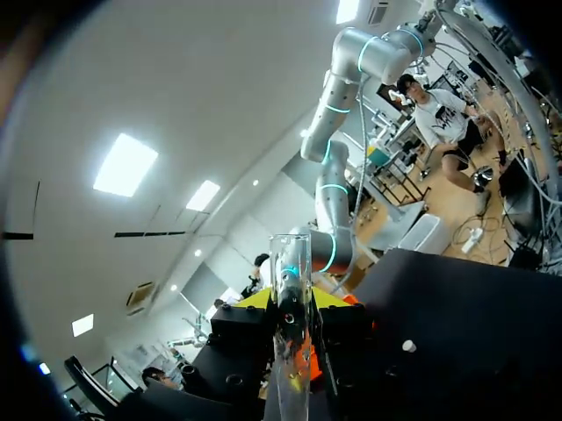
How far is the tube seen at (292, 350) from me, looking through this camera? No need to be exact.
4 inches

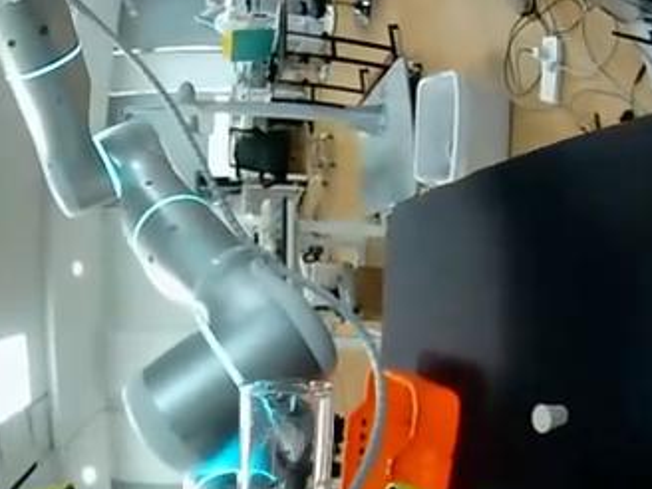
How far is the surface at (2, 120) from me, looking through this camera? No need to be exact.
96 inches

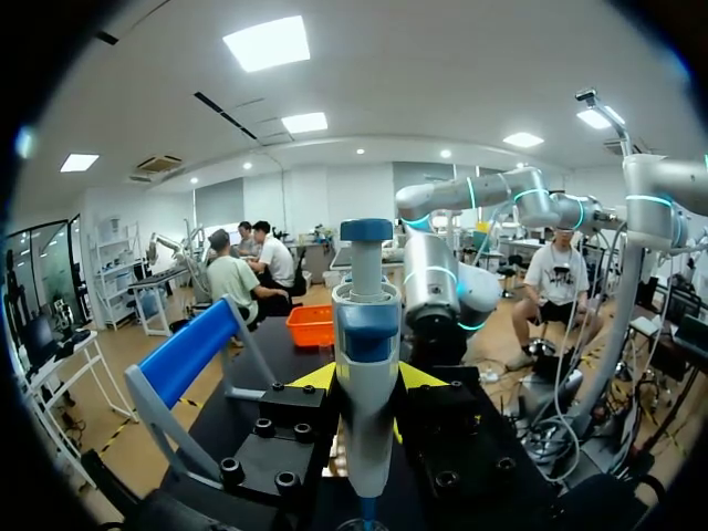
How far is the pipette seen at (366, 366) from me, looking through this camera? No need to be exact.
3 inches

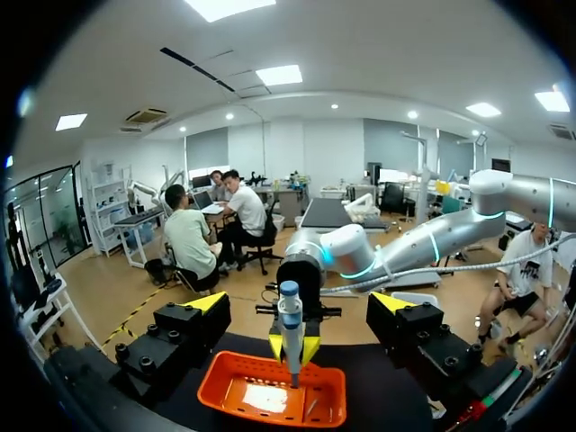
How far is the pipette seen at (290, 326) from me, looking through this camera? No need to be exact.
7 inches

